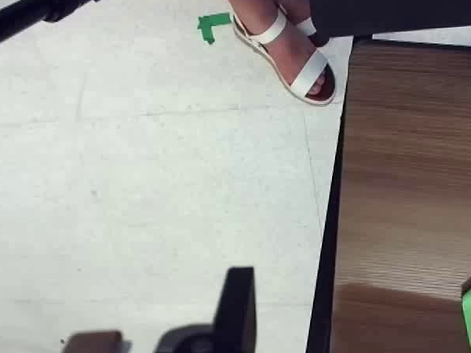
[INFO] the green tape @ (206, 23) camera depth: 49.7 in
